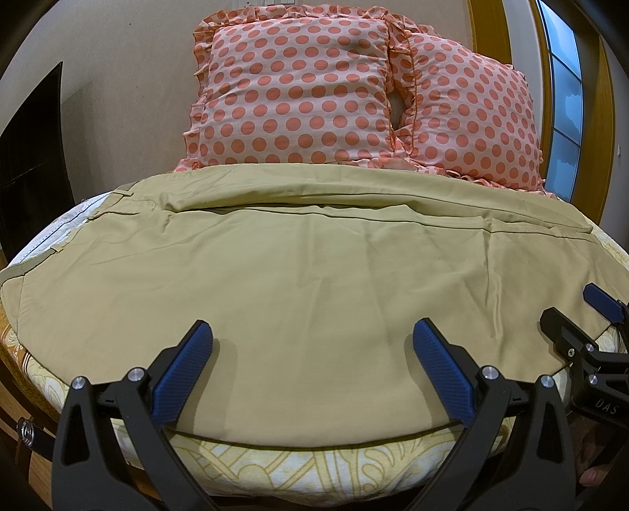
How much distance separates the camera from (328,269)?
6.24 inches

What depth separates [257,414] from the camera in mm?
79

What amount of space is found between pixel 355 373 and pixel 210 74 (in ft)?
2.01

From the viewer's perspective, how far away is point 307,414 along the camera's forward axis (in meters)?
0.08

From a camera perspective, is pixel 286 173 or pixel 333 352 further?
pixel 286 173

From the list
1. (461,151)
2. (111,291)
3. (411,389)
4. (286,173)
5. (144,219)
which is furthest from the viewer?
(461,151)

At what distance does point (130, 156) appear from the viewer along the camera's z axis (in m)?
0.55

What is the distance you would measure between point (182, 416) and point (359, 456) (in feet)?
0.24

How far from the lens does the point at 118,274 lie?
14.7 centimetres

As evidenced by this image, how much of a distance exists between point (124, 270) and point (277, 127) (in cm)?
38.1

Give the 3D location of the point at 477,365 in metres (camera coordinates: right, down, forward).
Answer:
(0.059, 0.039, 0.066)

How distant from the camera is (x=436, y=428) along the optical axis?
0.07 m

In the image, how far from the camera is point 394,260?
0.542ft

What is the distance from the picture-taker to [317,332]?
0.12m

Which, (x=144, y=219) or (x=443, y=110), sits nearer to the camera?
(x=144, y=219)

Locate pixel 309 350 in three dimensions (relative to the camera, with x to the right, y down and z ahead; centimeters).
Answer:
(-0.2, 4.4, 10.7)

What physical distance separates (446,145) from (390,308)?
458 mm

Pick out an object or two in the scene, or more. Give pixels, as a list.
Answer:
- dark panel (31, 164)
